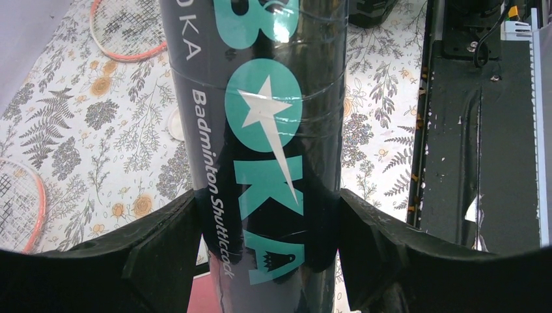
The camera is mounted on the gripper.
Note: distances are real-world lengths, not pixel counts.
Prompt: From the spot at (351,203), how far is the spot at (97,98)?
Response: 0.520 m or so.

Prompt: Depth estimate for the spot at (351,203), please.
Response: The depth is 0.116 m.

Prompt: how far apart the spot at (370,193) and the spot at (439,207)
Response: Close to 0.080 m.

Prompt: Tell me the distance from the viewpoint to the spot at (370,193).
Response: About 0.350 m.

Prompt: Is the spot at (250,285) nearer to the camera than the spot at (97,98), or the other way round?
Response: the spot at (250,285)

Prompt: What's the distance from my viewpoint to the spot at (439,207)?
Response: Roughly 0.329 m from the viewpoint.

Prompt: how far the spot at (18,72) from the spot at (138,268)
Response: Best guess: 0.694 m.

